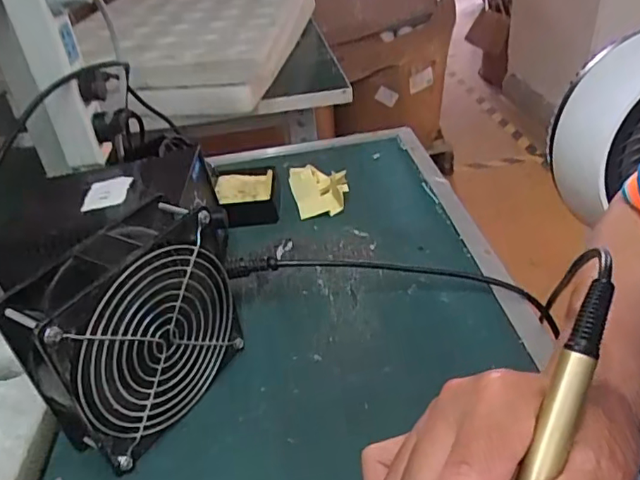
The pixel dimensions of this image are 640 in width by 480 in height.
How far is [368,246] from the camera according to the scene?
47.1 cm

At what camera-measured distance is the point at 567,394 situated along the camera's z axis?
7.81 inches

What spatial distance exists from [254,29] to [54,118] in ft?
1.419

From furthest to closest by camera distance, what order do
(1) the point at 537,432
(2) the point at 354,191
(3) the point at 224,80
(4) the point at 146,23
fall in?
(4) the point at 146,23 > (3) the point at 224,80 > (2) the point at 354,191 > (1) the point at 537,432

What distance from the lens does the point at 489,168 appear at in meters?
2.288

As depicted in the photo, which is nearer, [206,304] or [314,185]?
[206,304]

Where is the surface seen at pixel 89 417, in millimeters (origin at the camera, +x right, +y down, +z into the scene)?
(-120, 93, 283)

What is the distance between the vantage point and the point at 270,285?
44.2 centimetres

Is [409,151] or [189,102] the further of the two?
[189,102]

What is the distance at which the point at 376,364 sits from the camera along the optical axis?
36.7 cm

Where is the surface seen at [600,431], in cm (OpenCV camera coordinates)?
(10.6, 7.2, 20.2)

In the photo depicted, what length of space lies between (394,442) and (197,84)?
0.590 m

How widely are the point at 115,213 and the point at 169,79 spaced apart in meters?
0.396

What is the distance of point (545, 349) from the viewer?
39.8cm

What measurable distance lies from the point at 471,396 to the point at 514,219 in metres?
1.974

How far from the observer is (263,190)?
52.8 cm

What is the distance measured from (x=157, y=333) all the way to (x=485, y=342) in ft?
0.705

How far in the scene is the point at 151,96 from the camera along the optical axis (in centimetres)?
72.8

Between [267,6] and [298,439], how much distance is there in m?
0.827

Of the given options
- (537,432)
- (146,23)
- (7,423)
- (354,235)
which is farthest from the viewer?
(146,23)

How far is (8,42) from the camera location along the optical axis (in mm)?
499

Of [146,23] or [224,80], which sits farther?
[146,23]

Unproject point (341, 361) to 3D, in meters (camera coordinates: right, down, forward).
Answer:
(0.015, 0.083, 0.373)
